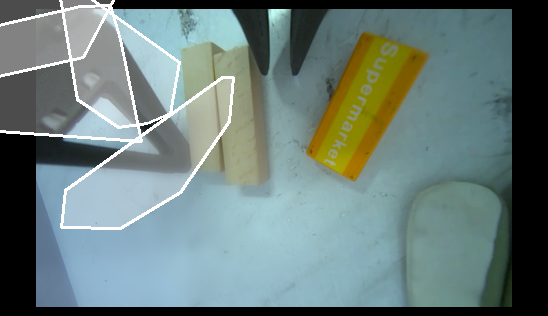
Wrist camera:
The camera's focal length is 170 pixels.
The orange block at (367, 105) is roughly 2.8 centimeters across.
